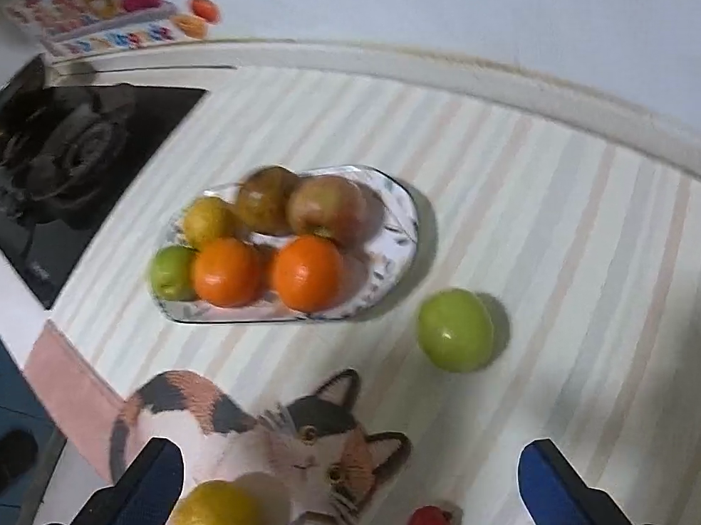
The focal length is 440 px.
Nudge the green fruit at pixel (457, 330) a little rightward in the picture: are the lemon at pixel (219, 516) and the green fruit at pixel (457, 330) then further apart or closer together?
further apart
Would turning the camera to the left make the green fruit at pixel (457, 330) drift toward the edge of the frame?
yes
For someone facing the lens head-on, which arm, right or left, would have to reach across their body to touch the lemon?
left
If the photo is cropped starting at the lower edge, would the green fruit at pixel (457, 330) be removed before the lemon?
no
